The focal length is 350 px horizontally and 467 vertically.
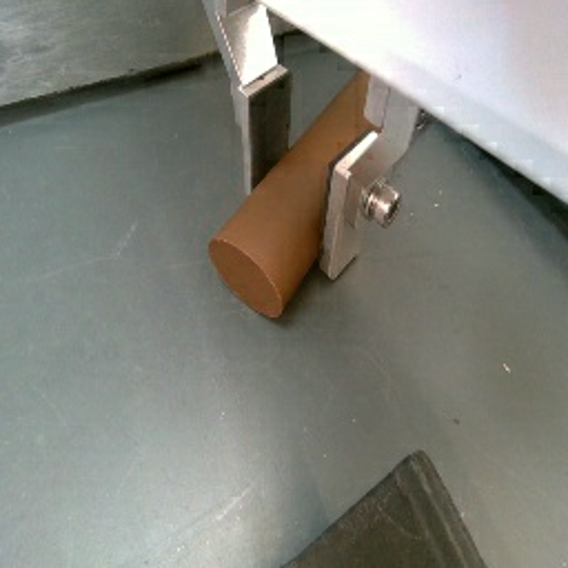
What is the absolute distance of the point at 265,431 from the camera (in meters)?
0.112

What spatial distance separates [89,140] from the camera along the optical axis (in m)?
0.185

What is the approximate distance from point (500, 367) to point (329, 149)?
8.9 centimetres

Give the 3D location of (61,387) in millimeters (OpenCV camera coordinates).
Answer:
(-75, 26, 119)

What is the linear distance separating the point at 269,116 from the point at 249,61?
0.017 metres

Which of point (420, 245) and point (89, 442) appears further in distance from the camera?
point (420, 245)

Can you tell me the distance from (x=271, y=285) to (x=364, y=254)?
0.048 meters

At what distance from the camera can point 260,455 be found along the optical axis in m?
0.109

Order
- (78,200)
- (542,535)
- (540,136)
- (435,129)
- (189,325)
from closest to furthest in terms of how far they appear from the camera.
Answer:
(540,136)
(542,535)
(189,325)
(78,200)
(435,129)

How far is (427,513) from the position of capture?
0.068m

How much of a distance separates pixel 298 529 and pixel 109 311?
0.298 feet

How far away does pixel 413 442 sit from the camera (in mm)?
110

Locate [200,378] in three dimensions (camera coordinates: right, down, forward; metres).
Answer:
(-0.027, 0.024, 0.121)

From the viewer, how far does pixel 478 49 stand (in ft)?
0.202

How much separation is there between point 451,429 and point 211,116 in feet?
0.540

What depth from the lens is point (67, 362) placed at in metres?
0.124

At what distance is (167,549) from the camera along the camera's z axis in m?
0.097

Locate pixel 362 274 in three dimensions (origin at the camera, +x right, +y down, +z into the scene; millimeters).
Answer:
(35, -4, 142)

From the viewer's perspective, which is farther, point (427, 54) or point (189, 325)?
point (189, 325)

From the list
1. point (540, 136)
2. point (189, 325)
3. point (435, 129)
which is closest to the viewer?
point (540, 136)

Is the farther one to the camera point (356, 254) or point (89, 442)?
point (356, 254)

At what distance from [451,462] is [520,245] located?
8.7 centimetres

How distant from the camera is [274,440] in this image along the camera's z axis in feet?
0.364
